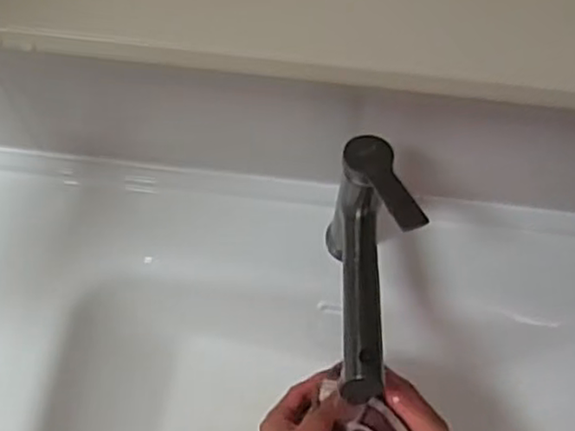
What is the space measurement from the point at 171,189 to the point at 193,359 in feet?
0.652

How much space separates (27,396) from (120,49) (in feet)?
1.520

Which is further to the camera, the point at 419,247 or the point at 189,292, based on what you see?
the point at 189,292

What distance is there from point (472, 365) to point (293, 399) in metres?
0.249

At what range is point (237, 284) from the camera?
2.556 ft

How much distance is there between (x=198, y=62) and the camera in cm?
43.5

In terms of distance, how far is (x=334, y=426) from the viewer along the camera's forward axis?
1.821 ft

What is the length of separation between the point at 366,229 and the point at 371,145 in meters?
0.082

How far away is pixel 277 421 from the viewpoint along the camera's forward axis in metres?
0.555

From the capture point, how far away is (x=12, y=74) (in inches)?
27.42

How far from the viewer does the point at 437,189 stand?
2.285 ft

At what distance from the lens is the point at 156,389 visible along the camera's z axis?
0.734 metres

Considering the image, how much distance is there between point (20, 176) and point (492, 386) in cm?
56.6

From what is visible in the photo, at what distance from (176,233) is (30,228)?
162 millimetres

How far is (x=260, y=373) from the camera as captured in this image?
768mm

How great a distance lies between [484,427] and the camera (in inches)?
28.90

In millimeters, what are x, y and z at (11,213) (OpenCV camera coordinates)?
(-304, -2, 717)

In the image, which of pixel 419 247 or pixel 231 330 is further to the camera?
pixel 231 330

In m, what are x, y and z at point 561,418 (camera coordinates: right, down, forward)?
(0.269, 0.199, 0.660)

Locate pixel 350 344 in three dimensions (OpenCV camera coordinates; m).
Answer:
(0.048, 0.099, 0.511)
